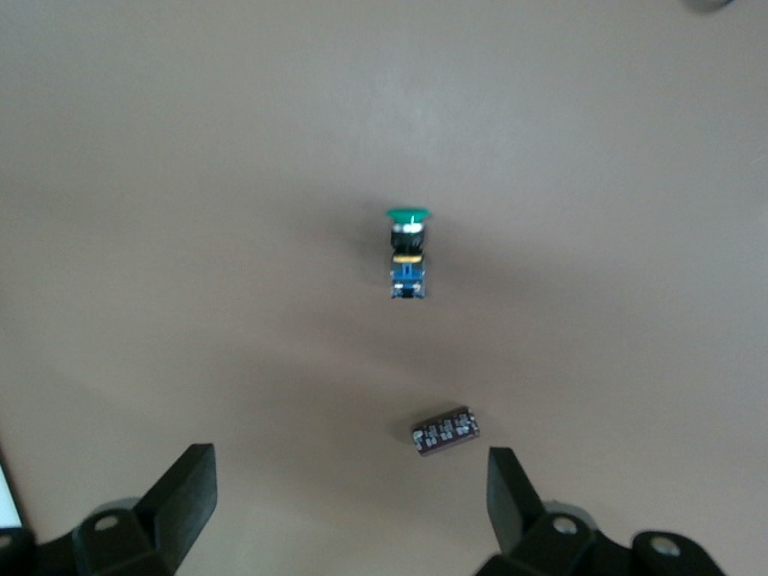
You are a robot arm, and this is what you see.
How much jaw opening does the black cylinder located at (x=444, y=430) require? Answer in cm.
I'd estimate 3.0cm.
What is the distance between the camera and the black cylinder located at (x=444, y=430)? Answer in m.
That's 0.457m.
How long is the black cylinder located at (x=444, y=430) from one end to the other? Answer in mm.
Probably 65mm.
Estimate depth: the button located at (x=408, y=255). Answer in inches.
Estimated at 16.1in.
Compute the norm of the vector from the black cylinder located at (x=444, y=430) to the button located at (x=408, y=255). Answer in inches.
Best guess: 7.1in.
